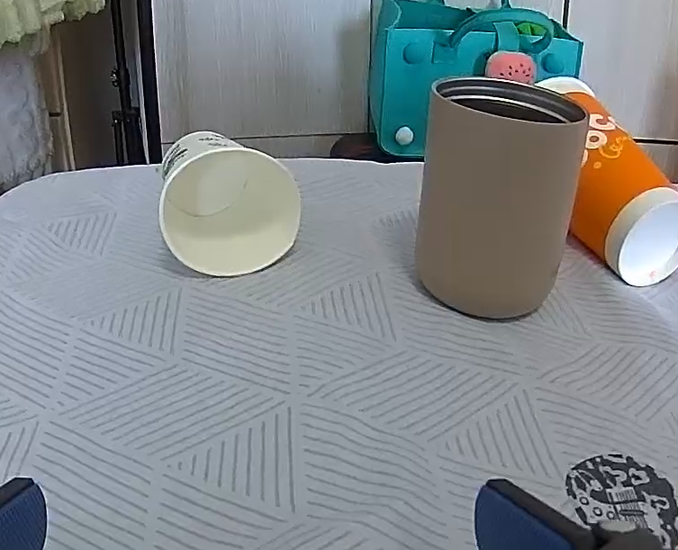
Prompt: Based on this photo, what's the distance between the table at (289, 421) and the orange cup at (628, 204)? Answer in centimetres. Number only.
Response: 22.5

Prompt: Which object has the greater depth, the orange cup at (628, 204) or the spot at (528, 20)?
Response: spot at (528, 20)

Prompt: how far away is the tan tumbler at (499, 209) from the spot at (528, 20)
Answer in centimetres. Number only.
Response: 70.1

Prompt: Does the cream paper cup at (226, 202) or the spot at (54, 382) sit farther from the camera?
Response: cream paper cup at (226, 202)

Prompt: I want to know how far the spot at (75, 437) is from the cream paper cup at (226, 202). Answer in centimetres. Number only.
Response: 14.8

